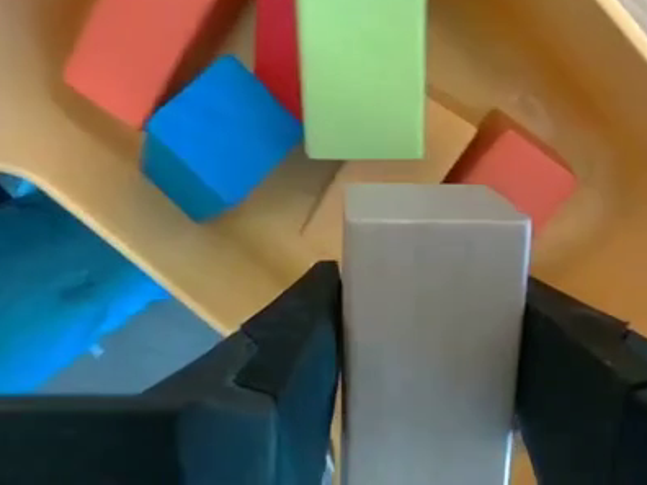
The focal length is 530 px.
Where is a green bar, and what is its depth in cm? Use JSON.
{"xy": [360, 30], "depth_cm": 10.9}
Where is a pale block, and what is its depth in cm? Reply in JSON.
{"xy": [430, 304], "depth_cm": 8.0}
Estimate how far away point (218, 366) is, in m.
0.063
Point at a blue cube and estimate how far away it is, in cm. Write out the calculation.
Pixel: (218, 134)
Edge pixels: (175, 98), (256, 185)
Span in pixels = √((256 - 175)² + (185 - 98)²) = 119 px
Physical span ≈ 3.0 cm
Distance = focal length × physical span / span in pixels = 530 × 3.0 / 119 = 13.4 cm
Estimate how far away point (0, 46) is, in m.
0.148
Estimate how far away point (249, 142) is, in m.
0.140
